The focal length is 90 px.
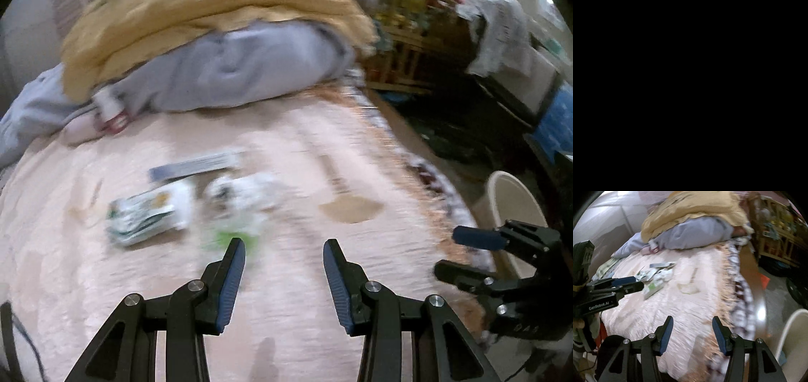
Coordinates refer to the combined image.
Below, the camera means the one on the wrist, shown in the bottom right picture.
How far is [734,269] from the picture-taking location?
0.220 meters

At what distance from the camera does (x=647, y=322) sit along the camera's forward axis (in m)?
0.196

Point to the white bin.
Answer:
(793, 338)

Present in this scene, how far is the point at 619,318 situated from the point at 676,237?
392mm

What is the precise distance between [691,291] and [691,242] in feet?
0.753

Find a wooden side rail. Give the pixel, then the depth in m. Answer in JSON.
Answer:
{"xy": [753, 279], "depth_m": 0.201}

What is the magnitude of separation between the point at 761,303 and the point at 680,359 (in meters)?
0.204

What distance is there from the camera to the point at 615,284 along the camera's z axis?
0.463ft

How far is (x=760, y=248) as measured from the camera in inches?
23.47

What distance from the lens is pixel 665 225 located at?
0.382m

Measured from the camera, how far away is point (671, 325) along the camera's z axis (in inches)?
4.36

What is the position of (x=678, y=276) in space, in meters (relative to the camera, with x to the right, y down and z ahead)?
(-0.040, -0.060, 0.278)

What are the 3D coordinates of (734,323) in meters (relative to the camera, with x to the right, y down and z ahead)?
(0.073, 0.048, 0.137)

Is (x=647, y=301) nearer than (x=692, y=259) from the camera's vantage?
Yes

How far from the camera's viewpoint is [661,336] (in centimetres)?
7.7

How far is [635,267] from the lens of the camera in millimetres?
460

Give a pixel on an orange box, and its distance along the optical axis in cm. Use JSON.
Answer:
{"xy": [765, 280], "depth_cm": 56.4}

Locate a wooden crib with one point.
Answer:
(778, 229)

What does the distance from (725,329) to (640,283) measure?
0.158 m

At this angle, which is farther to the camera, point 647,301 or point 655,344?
point 647,301

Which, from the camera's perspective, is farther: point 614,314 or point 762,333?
point 614,314
